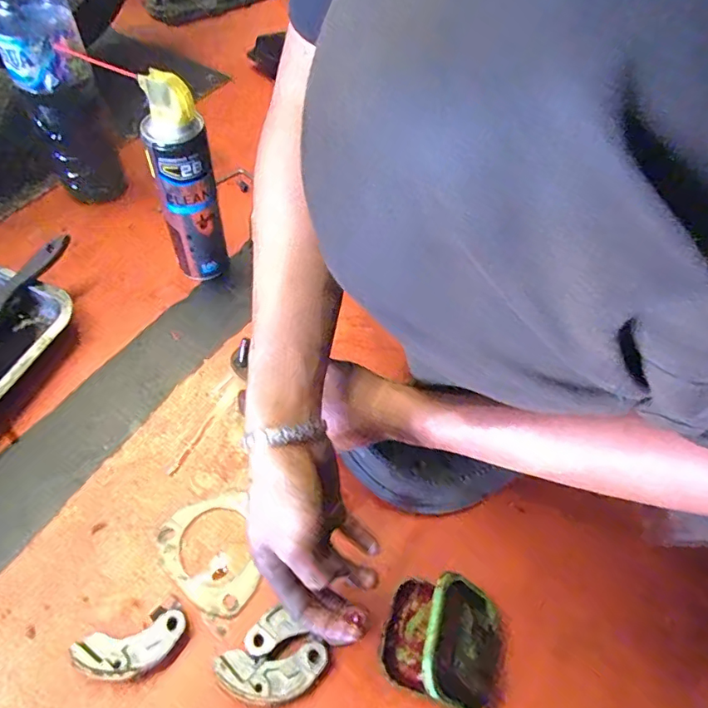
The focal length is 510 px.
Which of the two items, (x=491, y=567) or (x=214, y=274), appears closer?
(x=491, y=567)

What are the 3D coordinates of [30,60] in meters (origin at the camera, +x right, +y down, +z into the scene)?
(-0.362, -0.328, 0.520)

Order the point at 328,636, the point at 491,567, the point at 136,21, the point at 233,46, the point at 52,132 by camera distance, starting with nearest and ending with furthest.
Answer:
the point at 328,636
the point at 491,567
the point at 52,132
the point at 136,21
the point at 233,46

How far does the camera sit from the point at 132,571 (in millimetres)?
434

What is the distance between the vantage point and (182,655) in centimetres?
40.4

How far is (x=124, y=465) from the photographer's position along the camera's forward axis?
1.578 ft

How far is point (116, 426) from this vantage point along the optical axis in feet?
1.653

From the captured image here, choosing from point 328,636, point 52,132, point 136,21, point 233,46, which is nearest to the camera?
point 328,636

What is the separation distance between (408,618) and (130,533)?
9.94 inches

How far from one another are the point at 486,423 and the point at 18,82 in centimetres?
63.1

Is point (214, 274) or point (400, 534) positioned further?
point (214, 274)

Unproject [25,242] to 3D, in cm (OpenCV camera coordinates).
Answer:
(-44.5, -15.1, 64.5)

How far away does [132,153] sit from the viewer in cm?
73.9

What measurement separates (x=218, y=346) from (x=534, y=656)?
0.422m

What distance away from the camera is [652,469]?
317 millimetres

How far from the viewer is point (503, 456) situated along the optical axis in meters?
0.372

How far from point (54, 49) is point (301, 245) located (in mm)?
444

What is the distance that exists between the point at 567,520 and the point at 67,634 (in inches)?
17.61

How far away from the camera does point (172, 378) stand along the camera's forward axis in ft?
1.788

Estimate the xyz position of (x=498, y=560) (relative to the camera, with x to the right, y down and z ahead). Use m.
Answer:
(0.130, 0.189, 0.488)

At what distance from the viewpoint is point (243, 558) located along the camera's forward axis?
451 millimetres

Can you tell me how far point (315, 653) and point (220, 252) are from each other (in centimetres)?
44.3

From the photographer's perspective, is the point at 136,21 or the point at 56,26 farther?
the point at 136,21
